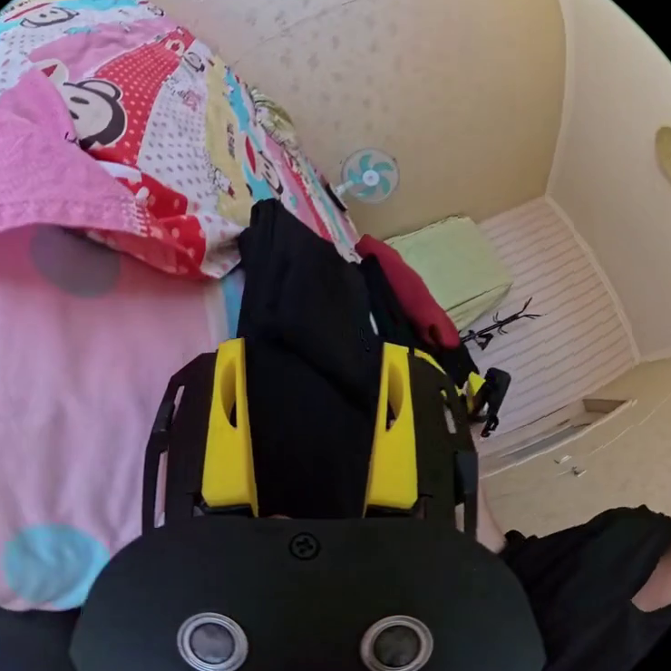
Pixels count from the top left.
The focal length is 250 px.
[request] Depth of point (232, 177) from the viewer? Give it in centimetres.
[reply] 35.2 cm
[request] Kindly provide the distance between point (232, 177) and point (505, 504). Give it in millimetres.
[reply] 1587 mm
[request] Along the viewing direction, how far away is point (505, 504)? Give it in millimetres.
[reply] 929 mm
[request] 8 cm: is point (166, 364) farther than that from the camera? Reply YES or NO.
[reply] YES
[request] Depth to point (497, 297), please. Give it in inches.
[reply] 80.6 in
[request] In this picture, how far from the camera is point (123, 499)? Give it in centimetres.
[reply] 8.3 cm
